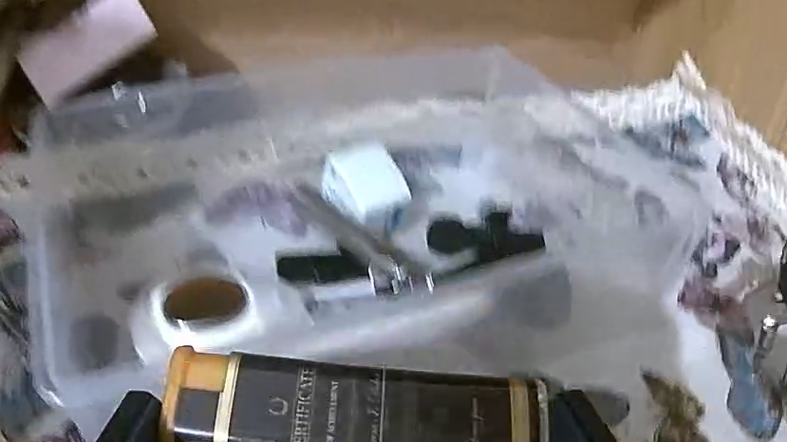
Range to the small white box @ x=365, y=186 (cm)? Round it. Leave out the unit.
27

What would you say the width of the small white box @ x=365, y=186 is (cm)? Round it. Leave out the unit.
4

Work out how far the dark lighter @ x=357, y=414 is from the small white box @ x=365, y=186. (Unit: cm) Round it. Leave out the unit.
17

